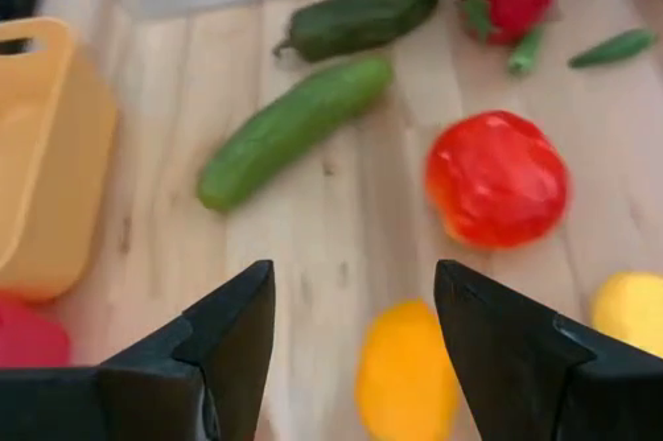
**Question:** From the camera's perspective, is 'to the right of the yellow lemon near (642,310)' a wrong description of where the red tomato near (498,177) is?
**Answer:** Yes.

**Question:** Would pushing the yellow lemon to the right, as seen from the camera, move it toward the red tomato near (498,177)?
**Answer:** No.

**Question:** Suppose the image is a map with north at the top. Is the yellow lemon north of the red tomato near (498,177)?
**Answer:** No.

